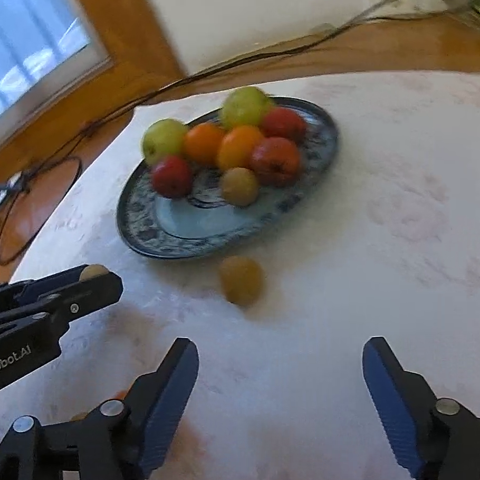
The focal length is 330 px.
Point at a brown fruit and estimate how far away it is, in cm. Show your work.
Pixel: (241, 275)
Edges: (241, 256), (241, 306)
Span in pixels = 306 - 256 = 50 px
Physical span ≈ 2.4 cm
Distance from the camera = focal length · physical span / span in pixels = 330 · 2.4 / 50 = 15.8 cm
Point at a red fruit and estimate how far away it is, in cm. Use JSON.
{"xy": [171, 175], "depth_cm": 21.6}
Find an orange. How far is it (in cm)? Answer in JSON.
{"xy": [238, 144], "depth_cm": 20.7}
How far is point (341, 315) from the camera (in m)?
0.150
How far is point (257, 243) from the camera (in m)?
0.191
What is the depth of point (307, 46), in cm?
38.2
